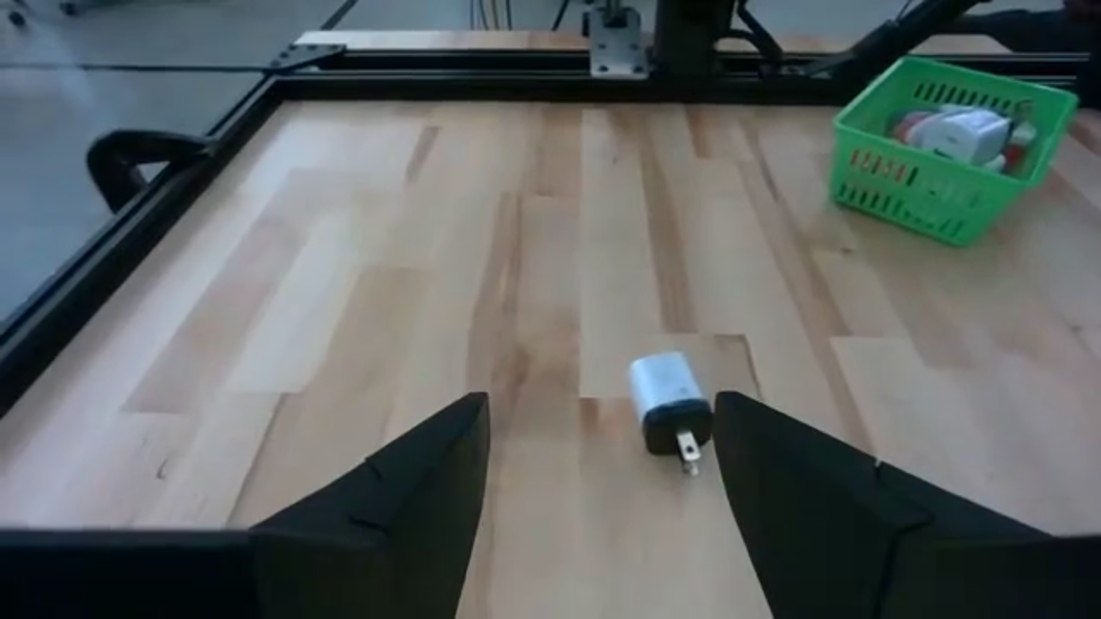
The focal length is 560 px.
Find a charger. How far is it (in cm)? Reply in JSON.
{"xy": [671, 403], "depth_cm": 22.8}
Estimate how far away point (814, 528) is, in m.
0.073
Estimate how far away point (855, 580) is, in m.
0.065
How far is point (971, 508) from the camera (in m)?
0.063
